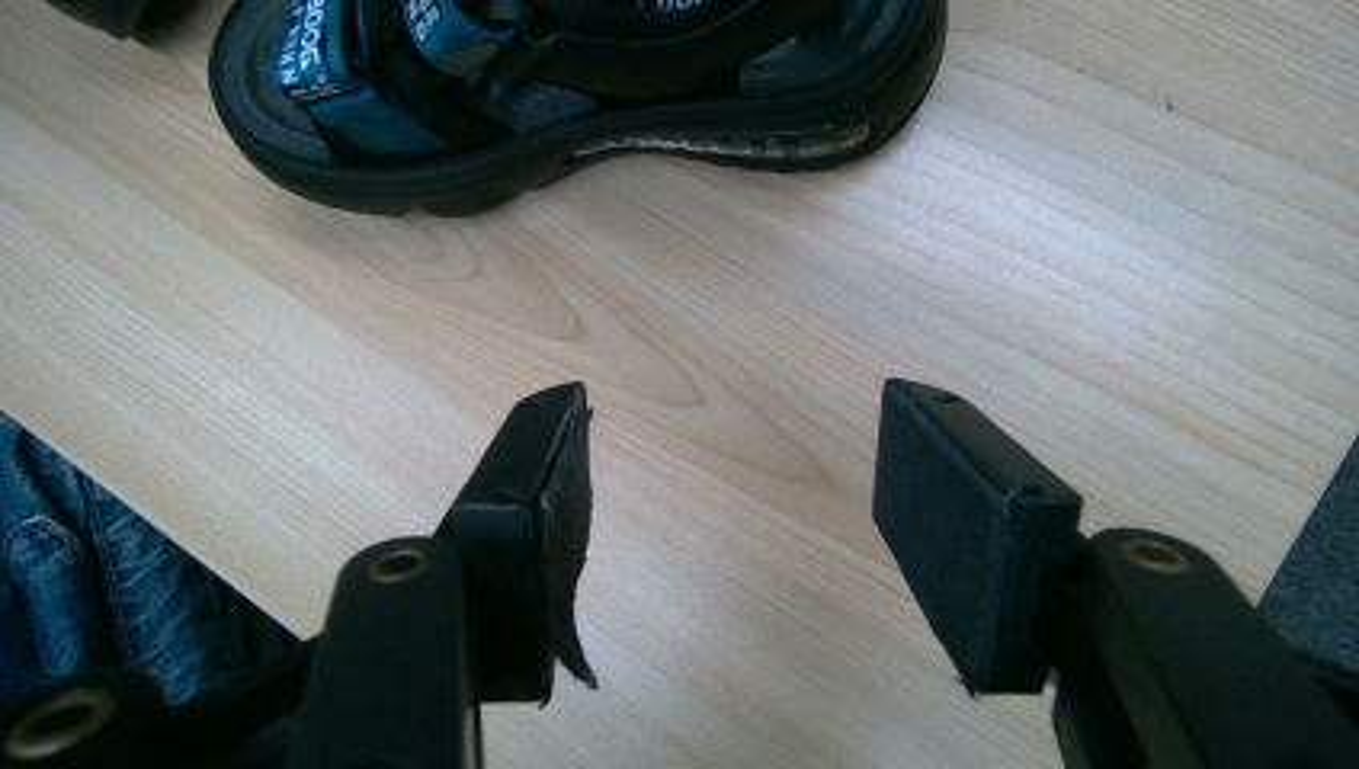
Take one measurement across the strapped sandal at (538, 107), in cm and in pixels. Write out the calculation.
Real span ≈ 17.9 cm
Endpoints: (219, 107), (915, 107)
Span in the image = 915 − 219 = 696 px
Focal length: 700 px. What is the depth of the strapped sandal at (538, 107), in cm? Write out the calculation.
Distance from the camera = focal length × real span / span in the image = 700 × 17.9 / 696 = 18.0 cm
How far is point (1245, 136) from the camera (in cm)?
17.9
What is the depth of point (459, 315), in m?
0.204
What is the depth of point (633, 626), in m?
0.187
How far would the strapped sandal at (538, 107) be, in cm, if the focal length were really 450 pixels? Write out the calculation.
Distance from the camera = focal length × real span / span in the image = 450 × 17.9 / 696 = 11.6 cm
